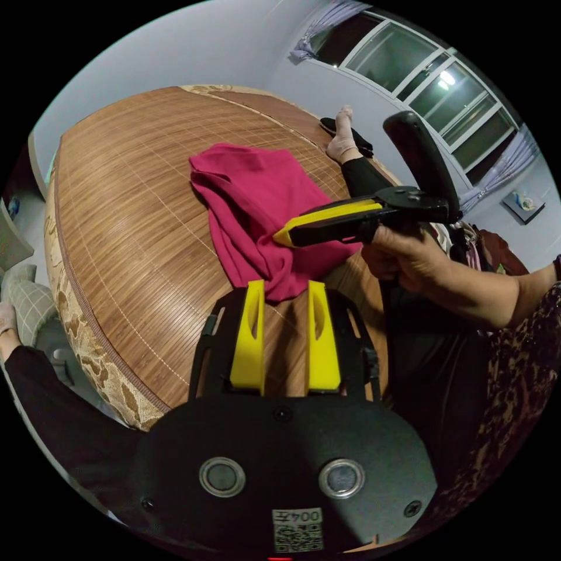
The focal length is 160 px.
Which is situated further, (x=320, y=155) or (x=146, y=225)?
(x=320, y=155)

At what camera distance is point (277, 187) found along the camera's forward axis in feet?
1.031

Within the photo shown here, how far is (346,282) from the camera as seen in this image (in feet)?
1.040

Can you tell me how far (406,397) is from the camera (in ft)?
0.796

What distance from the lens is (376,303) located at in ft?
1.118

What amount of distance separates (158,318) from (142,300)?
0.109 ft

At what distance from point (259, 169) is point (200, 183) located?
13.9 cm

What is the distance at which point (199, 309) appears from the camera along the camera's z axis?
0.191 meters

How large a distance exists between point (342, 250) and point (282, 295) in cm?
16.0

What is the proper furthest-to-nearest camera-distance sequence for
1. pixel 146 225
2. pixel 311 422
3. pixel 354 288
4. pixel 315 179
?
pixel 315 179
pixel 354 288
pixel 146 225
pixel 311 422

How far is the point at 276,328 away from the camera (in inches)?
8.85

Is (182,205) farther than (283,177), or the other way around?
(283,177)

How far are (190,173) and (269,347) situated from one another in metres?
0.335

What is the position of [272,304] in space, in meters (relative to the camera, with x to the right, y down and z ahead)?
(-0.014, 0.027, 0.235)

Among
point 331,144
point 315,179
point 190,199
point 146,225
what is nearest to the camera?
point 146,225

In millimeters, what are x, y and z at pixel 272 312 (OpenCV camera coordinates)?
(-15, 38, 230)

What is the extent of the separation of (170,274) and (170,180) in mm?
207

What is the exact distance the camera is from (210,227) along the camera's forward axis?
23.3cm

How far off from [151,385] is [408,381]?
0.450 metres

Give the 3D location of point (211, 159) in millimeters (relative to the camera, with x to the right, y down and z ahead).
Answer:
(-141, -251, 251)

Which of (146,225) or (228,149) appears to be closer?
(146,225)

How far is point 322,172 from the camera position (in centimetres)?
45.7

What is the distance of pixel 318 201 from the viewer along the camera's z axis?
34.8 cm
